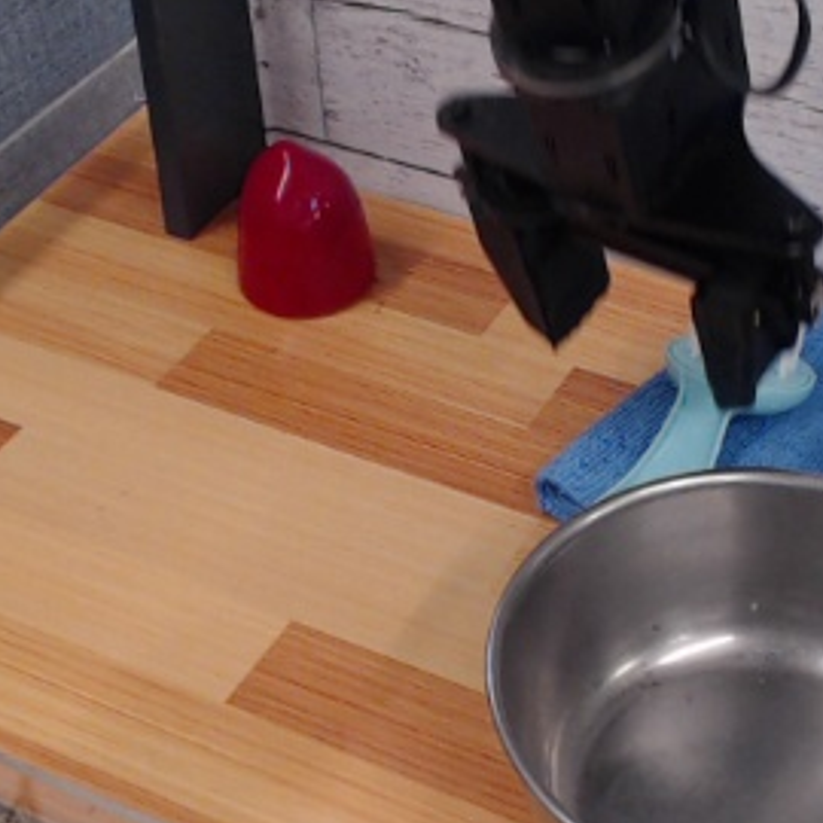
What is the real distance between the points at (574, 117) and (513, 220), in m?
0.05
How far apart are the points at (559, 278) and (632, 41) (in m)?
0.10
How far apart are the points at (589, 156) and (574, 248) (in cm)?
6.7
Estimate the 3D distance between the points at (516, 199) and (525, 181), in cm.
0.5
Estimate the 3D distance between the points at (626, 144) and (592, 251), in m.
0.09
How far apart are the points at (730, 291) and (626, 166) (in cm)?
3.7
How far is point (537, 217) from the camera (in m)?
0.45
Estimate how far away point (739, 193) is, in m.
0.41
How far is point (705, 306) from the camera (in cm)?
41.9
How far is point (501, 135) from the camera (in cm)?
43.3
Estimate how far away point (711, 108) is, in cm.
41.5
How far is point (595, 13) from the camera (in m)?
0.37
